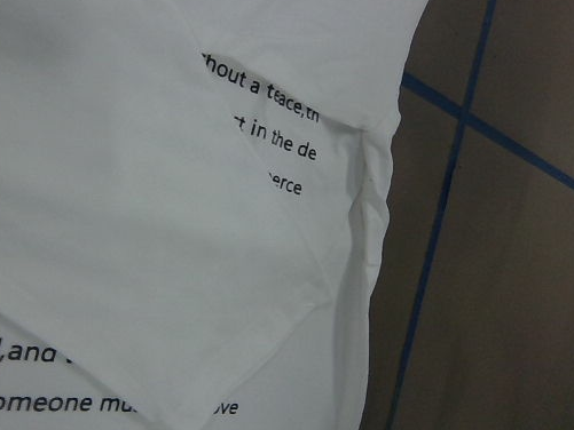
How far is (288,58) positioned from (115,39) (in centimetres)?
10.0

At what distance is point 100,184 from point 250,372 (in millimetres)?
145

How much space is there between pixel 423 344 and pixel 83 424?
0.268 m

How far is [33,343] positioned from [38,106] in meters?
0.103

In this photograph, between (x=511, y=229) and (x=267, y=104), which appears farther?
(x=511, y=229)

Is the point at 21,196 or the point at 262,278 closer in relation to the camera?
the point at 21,196

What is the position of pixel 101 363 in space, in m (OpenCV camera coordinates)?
(-0.087, 0.070, 0.249)

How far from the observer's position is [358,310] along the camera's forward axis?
35.6cm

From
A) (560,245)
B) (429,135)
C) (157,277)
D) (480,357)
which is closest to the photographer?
(157,277)

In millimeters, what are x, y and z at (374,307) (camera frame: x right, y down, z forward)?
(61, 65, 382)

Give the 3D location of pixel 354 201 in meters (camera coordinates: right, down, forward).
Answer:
(0.043, -0.009, 0.345)

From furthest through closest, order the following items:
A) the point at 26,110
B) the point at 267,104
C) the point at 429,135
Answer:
1. the point at 429,135
2. the point at 267,104
3. the point at 26,110

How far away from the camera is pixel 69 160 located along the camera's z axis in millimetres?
223

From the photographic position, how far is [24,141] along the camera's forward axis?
0.690 ft

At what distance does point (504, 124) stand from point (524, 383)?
10.50 inches

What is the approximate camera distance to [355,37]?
0.322 metres

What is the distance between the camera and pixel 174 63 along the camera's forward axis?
0.819ft

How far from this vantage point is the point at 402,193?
15.12 inches

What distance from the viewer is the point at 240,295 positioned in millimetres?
298

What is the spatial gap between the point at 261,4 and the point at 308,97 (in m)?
0.060

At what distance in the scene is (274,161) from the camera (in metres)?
0.301

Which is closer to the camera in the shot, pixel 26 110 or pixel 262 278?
pixel 26 110

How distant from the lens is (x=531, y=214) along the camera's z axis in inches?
20.01
